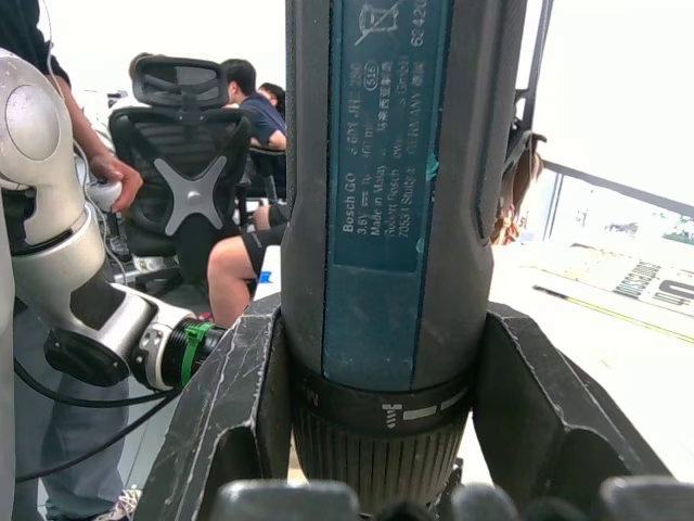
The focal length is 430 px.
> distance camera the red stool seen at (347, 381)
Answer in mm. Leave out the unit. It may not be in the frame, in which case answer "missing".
missing
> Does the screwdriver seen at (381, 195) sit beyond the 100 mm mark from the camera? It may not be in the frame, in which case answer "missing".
Nope
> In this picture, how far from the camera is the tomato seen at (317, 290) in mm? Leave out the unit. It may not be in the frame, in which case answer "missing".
missing
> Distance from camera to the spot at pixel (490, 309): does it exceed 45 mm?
Yep
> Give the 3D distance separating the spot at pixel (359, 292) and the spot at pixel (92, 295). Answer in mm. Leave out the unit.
286
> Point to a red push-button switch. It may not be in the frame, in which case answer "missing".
missing
